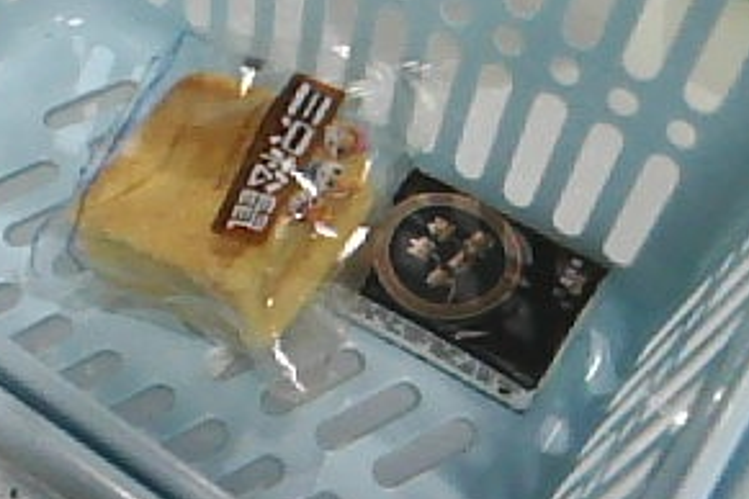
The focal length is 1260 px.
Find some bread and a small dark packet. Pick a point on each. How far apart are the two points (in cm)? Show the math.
Bread: pixel (155, 235), depth ≈ 38.6 cm
Small dark packet: pixel (474, 291), depth ≈ 40.7 cm
Gap in the image plane ≈ 10.2 cm
Depth gap = 40.7 − 38.6 = 2.1 cm
Straight-line distance = √(gap in the image plane² + depth gap²) = √(10.2² + 2.1²) = 10.4 cm
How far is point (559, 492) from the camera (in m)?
0.38
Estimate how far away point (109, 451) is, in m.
0.22
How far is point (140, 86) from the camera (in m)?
0.48
